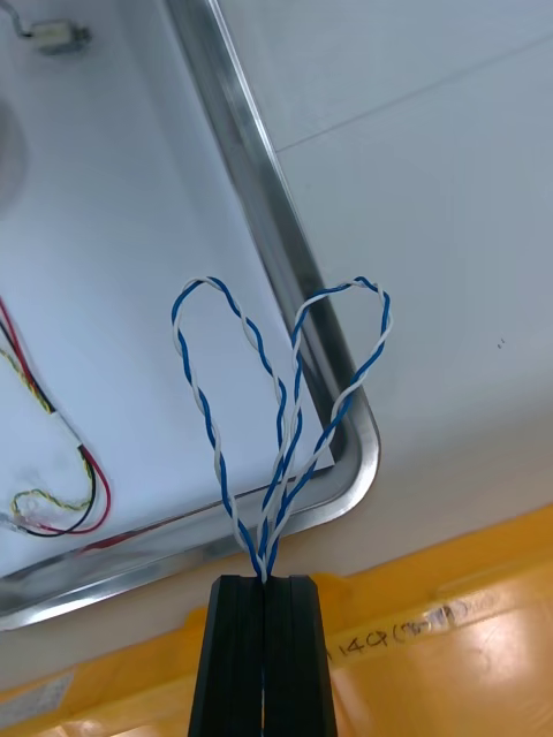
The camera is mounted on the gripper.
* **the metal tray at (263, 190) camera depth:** 0.214 m
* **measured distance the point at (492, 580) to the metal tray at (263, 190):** 0.204 m
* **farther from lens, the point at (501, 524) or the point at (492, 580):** The point at (501, 524)
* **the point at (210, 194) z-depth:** 0.242 m
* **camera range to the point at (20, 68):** 0.237 m
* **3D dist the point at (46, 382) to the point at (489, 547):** 0.255 m
